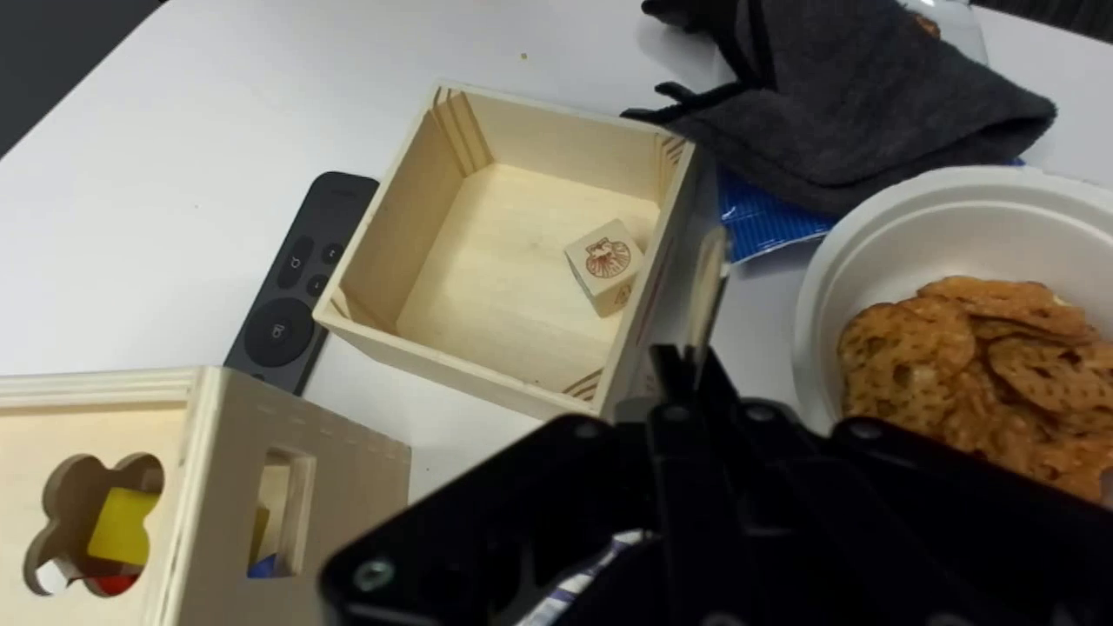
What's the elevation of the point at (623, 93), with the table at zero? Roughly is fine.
Its height is 0 mm.

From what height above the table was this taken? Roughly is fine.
It's 295 mm up.

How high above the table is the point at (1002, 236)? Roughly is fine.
Its height is 31 mm.

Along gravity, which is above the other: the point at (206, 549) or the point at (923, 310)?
The point at (206, 549) is higher.

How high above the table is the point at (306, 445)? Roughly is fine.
It's 93 mm up.

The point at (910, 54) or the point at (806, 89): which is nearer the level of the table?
It's the point at (806, 89).

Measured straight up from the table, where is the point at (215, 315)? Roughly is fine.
Its height is 0 mm.

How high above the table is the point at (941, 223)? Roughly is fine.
Its height is 38 mm.

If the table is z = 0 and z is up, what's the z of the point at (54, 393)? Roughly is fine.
Its height is 141 mm.

